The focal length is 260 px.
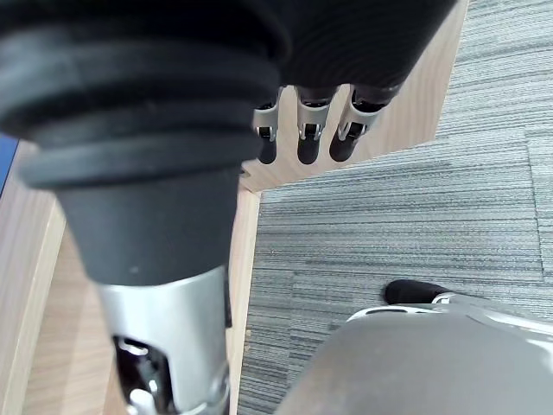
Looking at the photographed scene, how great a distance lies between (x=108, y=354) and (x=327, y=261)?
1.510ft

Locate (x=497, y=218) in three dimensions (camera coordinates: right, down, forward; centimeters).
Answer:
(45.2, 0.0, 50.7)

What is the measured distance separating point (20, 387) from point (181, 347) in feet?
0.997

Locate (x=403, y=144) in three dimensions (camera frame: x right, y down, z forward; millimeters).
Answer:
(304, -164, 581)

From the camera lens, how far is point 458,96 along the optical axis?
0.594 metres

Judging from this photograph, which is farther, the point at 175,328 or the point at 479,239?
the point at 479,239

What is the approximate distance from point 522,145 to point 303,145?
1.987ft

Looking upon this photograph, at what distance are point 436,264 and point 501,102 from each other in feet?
1.257

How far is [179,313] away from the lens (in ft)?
0.208

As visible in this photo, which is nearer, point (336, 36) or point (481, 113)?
point (336, 36)

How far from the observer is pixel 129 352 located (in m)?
0.063

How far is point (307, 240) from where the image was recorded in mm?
651

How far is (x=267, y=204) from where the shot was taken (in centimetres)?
72.5

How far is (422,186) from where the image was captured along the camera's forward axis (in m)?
0.579

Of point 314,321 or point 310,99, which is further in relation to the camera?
point 314,321

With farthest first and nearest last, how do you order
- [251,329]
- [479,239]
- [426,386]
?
[251,329], [479,239], [426,386]

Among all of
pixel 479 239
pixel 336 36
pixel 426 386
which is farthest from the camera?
pixel 479 239

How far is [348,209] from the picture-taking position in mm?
630

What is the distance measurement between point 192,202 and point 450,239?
61.2 cm

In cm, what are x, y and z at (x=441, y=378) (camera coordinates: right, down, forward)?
(7.2, 6.6, 10.7)

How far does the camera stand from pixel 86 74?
0.045 meters

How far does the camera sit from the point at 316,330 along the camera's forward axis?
0.585 meters

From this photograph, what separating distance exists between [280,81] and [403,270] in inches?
22.63
